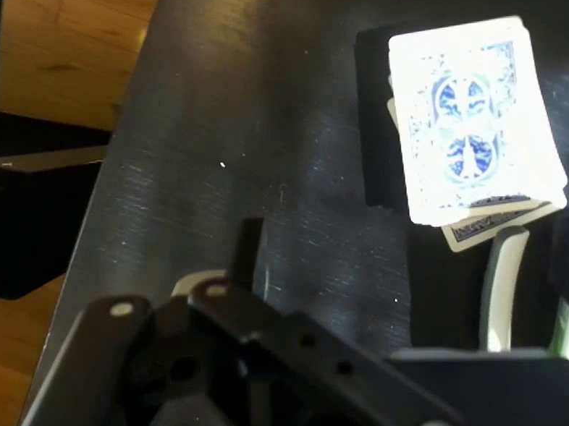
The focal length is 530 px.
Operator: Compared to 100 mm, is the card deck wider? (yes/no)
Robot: No.
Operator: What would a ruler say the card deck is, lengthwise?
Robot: 112 mm.
